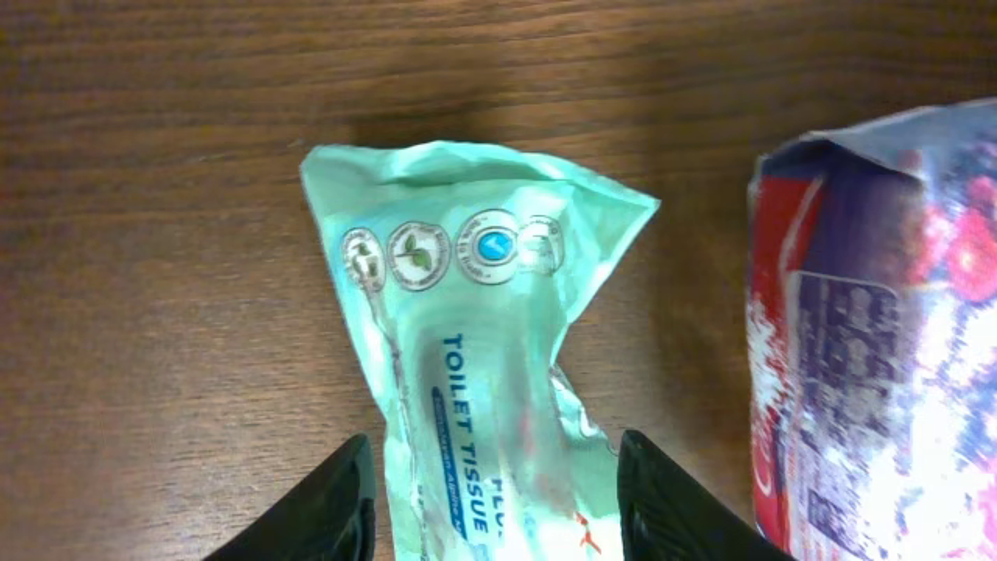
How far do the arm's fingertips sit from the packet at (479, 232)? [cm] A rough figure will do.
Measured from the fingertips, the packet at (479, 232) is 4 centimetres away.

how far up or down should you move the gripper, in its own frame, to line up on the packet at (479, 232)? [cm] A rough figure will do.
The gripper's vertical error to the packet at (479, 232), expressed in its own frame, is 4 centimetres up.

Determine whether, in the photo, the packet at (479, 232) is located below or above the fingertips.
The packet at (479, 232) appears above the fingertips in the photo.

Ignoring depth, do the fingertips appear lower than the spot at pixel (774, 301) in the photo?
Yes.

